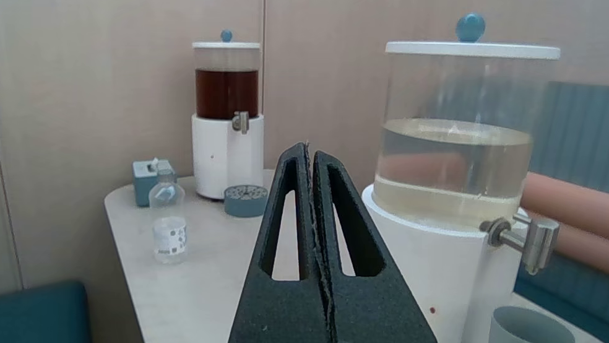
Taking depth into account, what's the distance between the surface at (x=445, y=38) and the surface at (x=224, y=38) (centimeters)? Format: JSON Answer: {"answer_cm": 101.0}
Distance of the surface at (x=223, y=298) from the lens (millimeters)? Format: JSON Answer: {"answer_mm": 713}
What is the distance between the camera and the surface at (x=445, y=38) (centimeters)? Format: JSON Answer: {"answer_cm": 170.0}
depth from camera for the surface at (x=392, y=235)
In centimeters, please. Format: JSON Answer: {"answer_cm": 50.5}
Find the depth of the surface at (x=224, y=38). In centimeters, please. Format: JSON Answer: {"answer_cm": 110.2}
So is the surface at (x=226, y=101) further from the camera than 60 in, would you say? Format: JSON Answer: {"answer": false}
